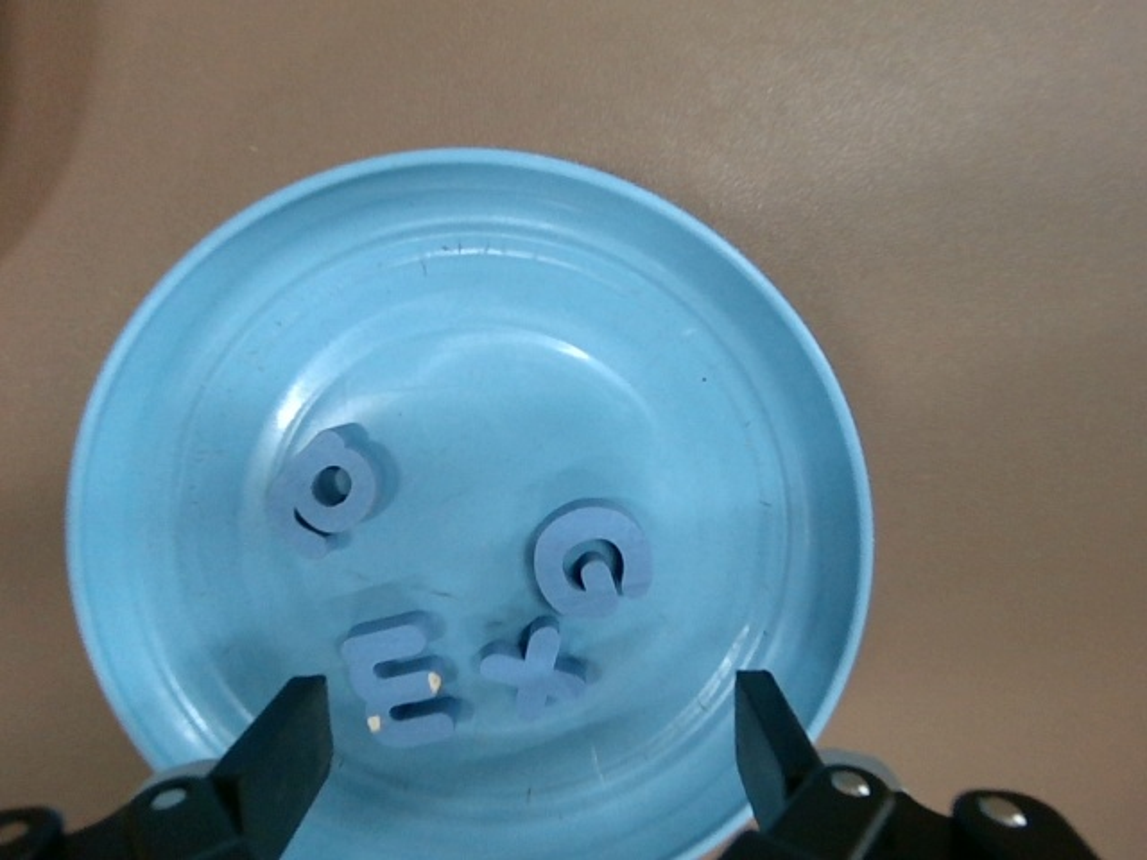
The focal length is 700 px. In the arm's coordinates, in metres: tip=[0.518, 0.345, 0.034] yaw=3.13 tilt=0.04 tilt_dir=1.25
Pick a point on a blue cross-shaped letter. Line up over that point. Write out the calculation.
Blue cross-shaped letter: pixel (543, 676)
Going straight down, the gripper lands at: (538, 636)
Gap right in the image ≈ 0.001 m
Gap up in the image ≈ -0.014 m
Image right, in the arm's axes = (cos(yaw), sin(yaw)) = (cos(3.13), sin(3.13)) = (-1.000, 0.012)
Image up, in the arm's axes = (-sin(yaw), cos(yaw)) = (-0.012, -1.000)
Move = gap right × image right + gap up × image up = 0.001 × (-1.000, 0.012) + (-0.014) × (-0.012, -1.000) = (-0.001, 0.014) m
Target = tip + move = (0.518, 0.345) + (-0.001, 0.014) = (0.517, 0.359) m
Distance to move = √((-0.001)² + 0.014²) = 0.014 m
Lined up before moving (within 0.02 m)? 0.014 < 0.02, so yes
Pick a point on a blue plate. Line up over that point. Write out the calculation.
Blue plate: pixel (540, 341)
Going straight down, the gripper lands at: (538, 636)
Gap right in the image ≈ 0.002 m
Gap up in the image ≈ 0.080 m
Image right, in the arm's axes = (cos(yaw), sin(yaw)) = (cos(3.13), sin(3.13)) = (-1.000, 0.012)
Image up, in the arm's axes = (-sin(yaw), cos(yaw)) = (-0.012, -1.000)
Move = gap right × image right + gap up × image up = 0.002 × (-1.000, 0.012) + 0.080 × (-0.012, -1.000) = (-0.003, -0.080) m
Target = tip + move = (0.518, 0.345) + (-0.003, -0.080) = (0.515, 0.265) m
Distance to move = √((-0.003)² + (-0.080)²) = 0.080 m
Lined up before moving (within 0.02 m)? 0.080 ≥ 0.02, so no
